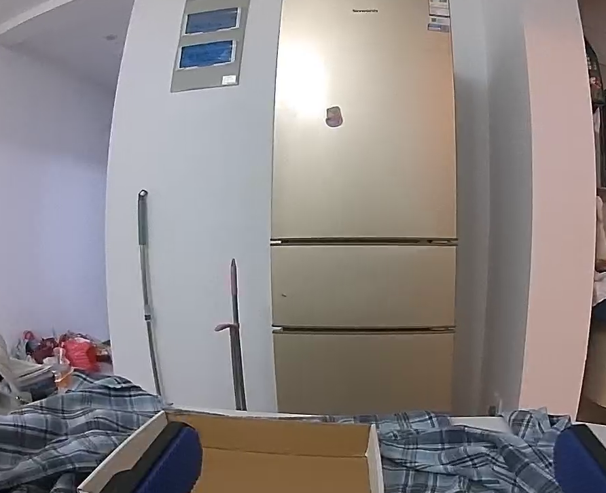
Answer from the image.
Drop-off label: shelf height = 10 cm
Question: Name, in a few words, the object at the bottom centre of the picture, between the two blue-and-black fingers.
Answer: An open cardboard box.

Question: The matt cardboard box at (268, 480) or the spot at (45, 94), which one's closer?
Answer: The matt cardboard box at (268, 480) is nearer.

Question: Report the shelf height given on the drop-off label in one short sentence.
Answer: The shelf height on the label is 10 cm.

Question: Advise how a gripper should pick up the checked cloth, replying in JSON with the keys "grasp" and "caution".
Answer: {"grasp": "pinch a raised fold of the fabric and lift slowly", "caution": "avoid snagging the open box that sits beside the cloth"}

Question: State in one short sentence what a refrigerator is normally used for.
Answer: It is used to keep food and drinks cold so they stay fresh.

